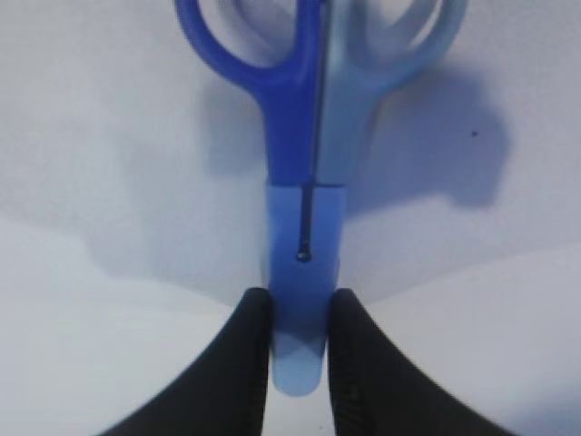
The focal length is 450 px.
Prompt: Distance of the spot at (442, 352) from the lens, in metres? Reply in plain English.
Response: In this image, the depth of the spot at (442, 352) is roughly 0.145 metres.

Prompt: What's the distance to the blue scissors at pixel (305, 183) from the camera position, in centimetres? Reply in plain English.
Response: From where the picture was taken, the blue scissors at pixel (305, 183) is about 9.5 centimetres away.

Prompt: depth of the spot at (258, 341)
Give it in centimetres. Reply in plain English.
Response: Relative to the camera, the spot at (258, 341) sits at a depth of 9.1 centimetres.

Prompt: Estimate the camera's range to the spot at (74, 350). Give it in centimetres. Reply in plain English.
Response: The spot at (74, 350) appears at a camera distance of 14.3 centimetres.

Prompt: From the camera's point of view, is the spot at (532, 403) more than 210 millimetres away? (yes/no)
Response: No.

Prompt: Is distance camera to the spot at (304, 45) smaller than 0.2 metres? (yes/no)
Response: Yes.

